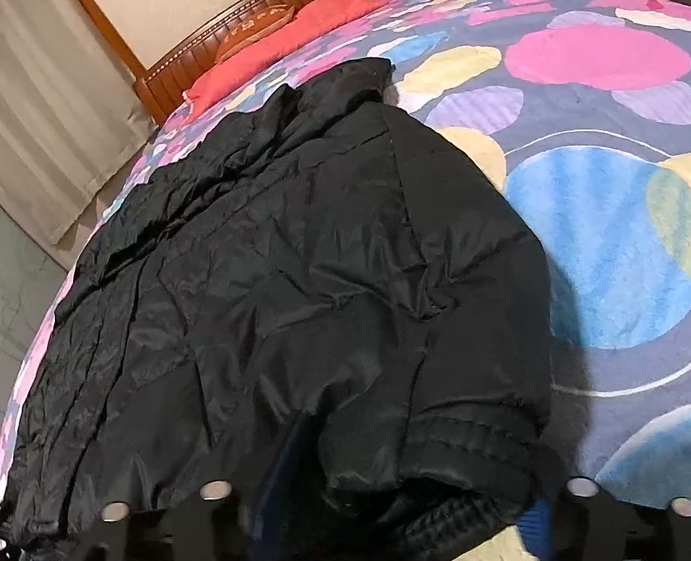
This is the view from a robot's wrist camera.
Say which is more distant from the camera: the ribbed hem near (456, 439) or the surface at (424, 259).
surface at (424, 259)

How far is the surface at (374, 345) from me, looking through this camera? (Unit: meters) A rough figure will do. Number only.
0.13

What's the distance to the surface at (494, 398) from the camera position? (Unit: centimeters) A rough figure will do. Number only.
8

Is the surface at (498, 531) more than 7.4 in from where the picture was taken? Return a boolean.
false

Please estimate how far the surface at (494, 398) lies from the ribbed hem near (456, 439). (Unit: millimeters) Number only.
14

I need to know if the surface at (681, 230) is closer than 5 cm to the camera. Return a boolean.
false

